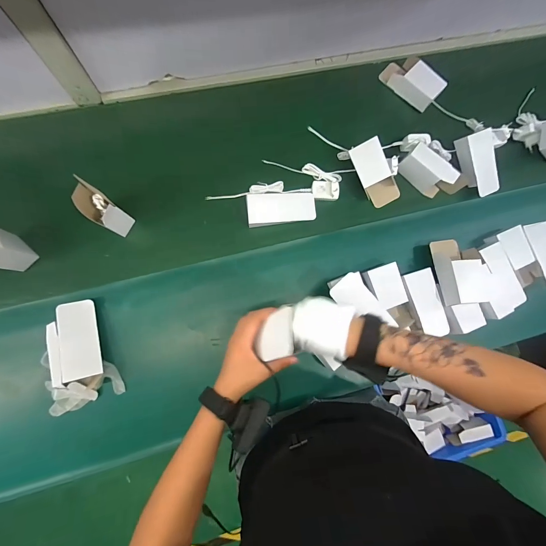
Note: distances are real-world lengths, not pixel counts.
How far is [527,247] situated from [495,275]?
0.451 ft

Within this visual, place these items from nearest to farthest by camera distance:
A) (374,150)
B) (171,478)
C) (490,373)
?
(490,373), (171,478), (374,150)

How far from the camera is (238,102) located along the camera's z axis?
0.763m

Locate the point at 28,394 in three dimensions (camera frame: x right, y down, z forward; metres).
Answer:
(-0.474, 0.235, 0.565)

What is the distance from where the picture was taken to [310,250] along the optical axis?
647mm

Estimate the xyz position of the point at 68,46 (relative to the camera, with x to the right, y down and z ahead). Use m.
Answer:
(-0.377, -0.417, 0.538)

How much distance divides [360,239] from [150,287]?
467mm

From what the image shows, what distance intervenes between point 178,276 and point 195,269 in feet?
0.120

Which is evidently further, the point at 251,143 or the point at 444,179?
the point at 251,143

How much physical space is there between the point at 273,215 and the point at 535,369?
0.474 metres

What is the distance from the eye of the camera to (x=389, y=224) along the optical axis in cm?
65.6

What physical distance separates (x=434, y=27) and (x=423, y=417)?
1.224 meters

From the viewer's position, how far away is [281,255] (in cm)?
62.6

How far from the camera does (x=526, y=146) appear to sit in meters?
0.741

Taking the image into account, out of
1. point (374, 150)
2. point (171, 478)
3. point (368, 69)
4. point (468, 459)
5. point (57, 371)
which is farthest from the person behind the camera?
point (468, 459)

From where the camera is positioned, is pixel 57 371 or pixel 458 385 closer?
pixel 458 385

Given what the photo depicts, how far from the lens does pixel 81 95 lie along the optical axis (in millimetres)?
624

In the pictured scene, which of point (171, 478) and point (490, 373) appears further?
point (171, 478)

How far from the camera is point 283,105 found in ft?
2.528

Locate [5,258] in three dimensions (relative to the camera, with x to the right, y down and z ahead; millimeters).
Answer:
(-491, -26, 536)

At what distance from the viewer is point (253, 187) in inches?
25.51

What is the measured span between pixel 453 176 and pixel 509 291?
272mm

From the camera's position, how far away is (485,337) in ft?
2.270
